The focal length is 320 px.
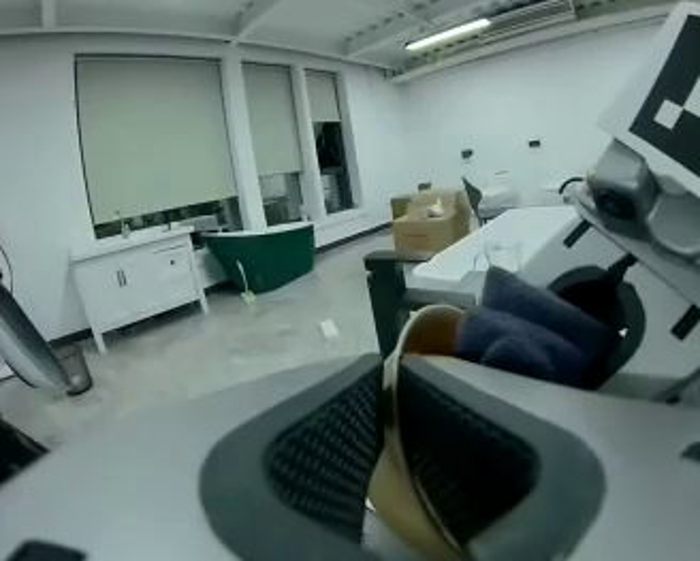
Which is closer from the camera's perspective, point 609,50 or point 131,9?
point 131,9

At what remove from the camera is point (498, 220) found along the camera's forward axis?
2.082m

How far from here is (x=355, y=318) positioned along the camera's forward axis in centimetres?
242.9

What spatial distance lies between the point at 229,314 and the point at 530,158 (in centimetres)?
449.3

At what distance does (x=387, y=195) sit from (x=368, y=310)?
10.122 feet

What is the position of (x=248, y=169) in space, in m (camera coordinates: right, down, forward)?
(-1.198, -1.243, 3.514)

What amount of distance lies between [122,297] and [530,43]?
18.683ft

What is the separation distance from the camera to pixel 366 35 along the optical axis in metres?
3.501

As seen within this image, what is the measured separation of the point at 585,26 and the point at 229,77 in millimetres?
4568

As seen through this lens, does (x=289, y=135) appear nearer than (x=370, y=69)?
Yes

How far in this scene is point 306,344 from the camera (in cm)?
217.7

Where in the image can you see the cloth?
(538, 329)

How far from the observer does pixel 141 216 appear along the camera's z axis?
2896 millimetres

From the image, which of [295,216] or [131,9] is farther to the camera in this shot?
[295,216]

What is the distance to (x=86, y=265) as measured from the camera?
83.97 inches

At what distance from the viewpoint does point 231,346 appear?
7.492 feet

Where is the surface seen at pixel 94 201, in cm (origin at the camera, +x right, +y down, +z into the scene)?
(-235.8, -59.8, 252.8)

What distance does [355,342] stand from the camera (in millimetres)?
2105
